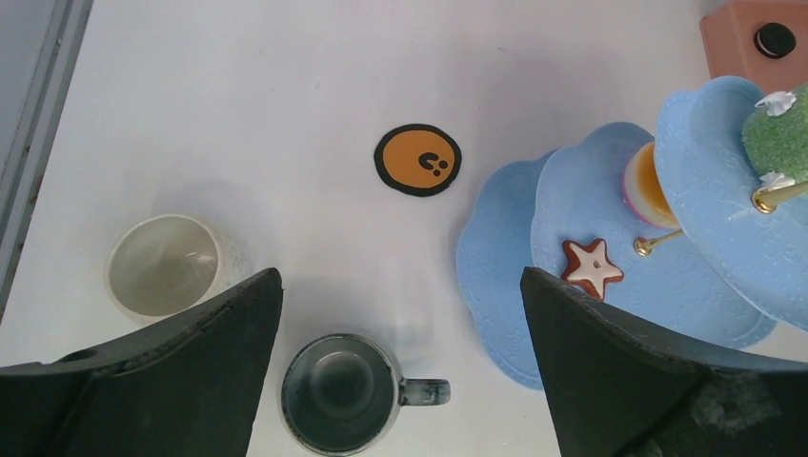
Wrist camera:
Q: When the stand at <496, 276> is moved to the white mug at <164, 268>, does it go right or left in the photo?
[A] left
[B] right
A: [A] left
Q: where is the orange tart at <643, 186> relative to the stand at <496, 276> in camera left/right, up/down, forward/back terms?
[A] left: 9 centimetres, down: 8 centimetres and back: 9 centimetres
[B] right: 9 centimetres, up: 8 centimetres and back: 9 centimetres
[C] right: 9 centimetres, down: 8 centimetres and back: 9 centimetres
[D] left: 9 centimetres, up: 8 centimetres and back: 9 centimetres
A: [B] right: 9 centimetres, up: 8 centimetres and back: 9 centimetres
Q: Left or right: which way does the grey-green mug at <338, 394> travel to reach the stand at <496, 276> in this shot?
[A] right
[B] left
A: [A] right
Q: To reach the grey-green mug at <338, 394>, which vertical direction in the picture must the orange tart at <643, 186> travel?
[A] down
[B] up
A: [A] down
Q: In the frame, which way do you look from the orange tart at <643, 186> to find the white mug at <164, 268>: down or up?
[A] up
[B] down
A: [B] down
